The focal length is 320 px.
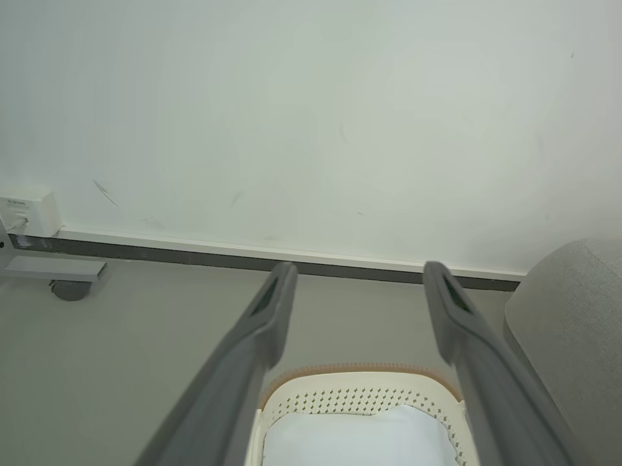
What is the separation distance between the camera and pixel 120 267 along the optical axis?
31.12 inches

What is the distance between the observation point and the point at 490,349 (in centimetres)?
6.4

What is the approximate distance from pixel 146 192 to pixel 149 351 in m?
0.33

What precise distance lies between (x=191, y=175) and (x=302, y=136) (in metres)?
0.25

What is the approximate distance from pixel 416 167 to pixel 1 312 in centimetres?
88.4

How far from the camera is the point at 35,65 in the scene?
597 millimetres

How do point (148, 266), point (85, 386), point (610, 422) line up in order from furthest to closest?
point (148, 266) → point (85, 386) → point (610, 422)

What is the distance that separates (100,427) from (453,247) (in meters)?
0.81

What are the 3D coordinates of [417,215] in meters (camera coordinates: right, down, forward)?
(0.261, -0.044, 0.751)

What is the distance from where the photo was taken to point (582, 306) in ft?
1.49

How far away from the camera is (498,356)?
0.203 ft

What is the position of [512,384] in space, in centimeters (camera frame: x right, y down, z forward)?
(4.0, 3.0, 5.6)

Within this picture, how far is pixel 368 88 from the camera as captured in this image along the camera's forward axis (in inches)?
23.73

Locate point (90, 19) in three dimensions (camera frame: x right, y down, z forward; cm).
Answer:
(-36.0, -35.1, 55.9)

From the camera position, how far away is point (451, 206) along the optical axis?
73.5cm

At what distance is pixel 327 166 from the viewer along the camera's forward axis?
0.69m

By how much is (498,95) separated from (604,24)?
0.729 ft

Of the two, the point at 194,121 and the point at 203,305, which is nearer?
the point at 194,121

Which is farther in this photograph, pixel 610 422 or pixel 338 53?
pixel 338 53

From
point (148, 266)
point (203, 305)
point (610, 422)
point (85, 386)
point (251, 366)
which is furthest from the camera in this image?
point (148, 266)

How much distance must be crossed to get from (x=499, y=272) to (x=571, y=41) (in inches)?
22.69

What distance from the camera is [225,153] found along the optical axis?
26.72 inches

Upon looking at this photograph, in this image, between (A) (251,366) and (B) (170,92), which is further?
(B) (170,92)
